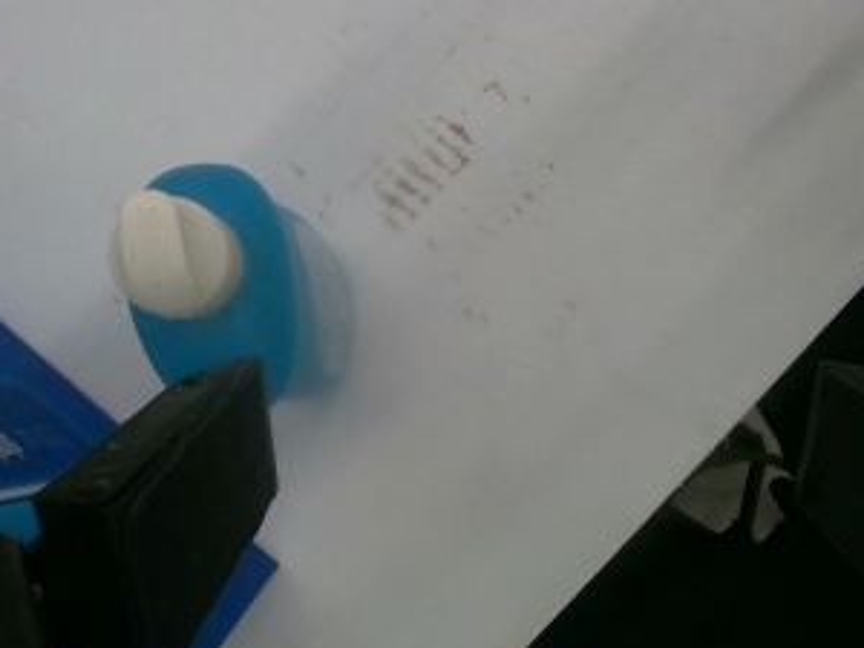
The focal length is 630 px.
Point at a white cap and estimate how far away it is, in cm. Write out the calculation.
Position in the image: (174, 254)
Edge pixels: (160, 316), (191, 202)
Span in the image = sqrt((191 - 160)^2 + (316 - 202)^2) = 118 px
Physical span: about 3.2 cm
Distance from the camera = focal length * physical span / span in the image = 630 * 3.2 / 118 = 17.1 cm
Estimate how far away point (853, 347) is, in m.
0.474
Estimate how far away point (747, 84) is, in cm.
37.5
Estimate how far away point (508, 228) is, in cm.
36.5
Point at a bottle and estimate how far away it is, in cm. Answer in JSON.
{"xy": [228, 280], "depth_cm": 17.6}
